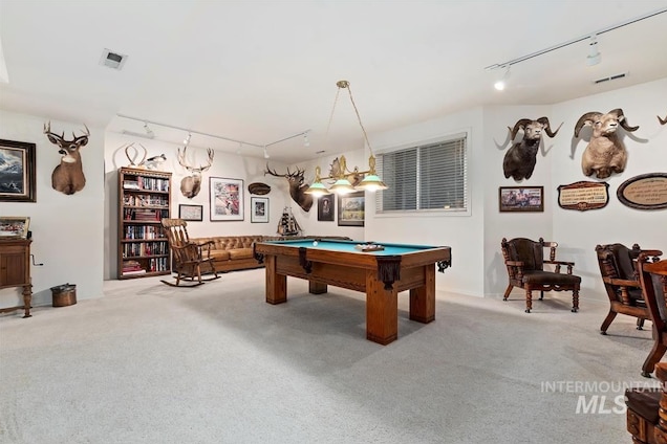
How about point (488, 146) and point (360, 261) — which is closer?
point (360, 261)

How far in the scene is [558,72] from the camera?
3647 millimetres

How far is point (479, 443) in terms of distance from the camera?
1.59 meters

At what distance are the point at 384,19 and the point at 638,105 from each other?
380 centimetres

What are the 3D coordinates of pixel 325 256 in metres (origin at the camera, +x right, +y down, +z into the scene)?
(-0.08, 0.36, 3.26)

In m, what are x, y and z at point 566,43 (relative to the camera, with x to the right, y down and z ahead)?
(2.32, -1.78, 3.03)

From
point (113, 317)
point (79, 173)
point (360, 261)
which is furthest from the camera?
point (79, 173)

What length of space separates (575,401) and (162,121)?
6.38 meters

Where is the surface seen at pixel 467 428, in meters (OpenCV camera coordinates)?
(0.75, 1.16, 1.70)

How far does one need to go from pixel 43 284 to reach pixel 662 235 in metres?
8.25

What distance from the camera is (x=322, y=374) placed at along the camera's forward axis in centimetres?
231

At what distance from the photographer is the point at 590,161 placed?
14.1 feet

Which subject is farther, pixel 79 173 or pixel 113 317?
pixel 79 173

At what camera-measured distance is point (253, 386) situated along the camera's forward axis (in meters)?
2.13

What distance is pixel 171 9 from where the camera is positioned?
2.33 m

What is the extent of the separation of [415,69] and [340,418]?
351cm

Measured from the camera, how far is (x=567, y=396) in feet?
6.62

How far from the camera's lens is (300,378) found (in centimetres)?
225

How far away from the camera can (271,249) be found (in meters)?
4.14

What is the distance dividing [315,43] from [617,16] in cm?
266

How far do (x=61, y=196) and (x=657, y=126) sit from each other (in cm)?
808

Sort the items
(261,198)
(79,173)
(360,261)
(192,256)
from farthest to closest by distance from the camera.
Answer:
(261,198) → (192,256) → (79,173) → (360,261)

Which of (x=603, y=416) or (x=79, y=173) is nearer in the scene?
(x=603, y=416)
